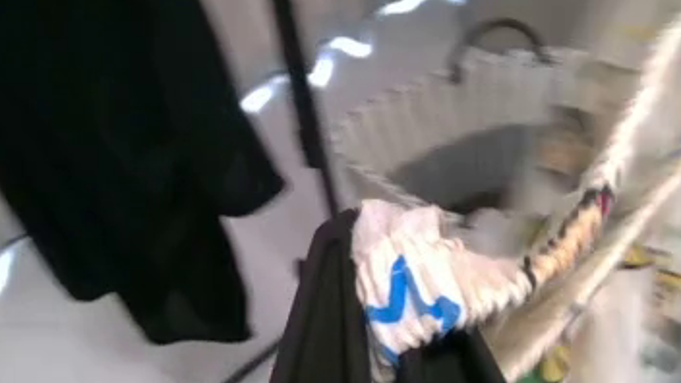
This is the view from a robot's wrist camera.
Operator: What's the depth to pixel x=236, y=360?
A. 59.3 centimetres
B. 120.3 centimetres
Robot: B
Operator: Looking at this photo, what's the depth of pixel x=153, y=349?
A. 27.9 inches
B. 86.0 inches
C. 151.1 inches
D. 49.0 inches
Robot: D
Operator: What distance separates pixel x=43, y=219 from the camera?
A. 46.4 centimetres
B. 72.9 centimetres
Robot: B
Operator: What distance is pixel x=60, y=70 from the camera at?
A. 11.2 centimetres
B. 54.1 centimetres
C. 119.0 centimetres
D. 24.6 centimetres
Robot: B
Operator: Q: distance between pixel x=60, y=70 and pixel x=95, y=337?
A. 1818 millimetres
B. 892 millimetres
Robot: B
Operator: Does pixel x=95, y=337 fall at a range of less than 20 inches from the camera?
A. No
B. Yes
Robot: A
